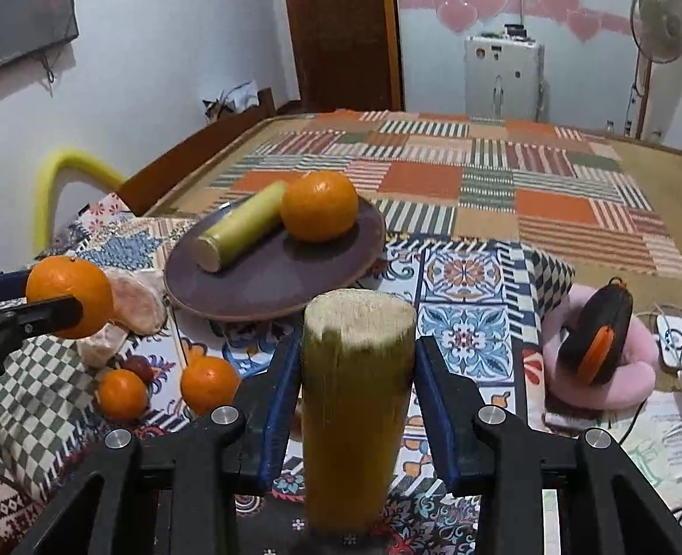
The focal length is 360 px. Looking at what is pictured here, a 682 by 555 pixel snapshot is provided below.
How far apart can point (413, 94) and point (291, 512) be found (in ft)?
7.087

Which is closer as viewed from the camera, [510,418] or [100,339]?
[510,418]

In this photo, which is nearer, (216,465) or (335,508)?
(216,465)

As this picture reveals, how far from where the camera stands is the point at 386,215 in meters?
0.704

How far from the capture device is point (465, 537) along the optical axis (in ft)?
0.436

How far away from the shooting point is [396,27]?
5.410ft

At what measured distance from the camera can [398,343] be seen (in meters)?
0.104

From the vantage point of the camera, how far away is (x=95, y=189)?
1249 mm

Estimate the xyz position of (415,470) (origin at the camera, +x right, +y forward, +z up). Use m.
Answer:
(0.038, 0.167, -0.101)

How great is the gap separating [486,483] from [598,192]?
0.890m

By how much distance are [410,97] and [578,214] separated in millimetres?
1594

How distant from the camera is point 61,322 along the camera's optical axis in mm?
156

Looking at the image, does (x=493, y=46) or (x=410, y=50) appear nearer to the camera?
(x=493, y=46)

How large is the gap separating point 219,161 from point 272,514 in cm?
110.3

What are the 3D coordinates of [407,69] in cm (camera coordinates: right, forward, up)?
(37.5, 182.0, 119.4)

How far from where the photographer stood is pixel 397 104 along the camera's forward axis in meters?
1.953

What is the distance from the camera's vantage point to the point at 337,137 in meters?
1.093

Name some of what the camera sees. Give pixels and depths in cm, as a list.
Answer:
- peeled pinkish fruit [133,299]: 26.4 cm
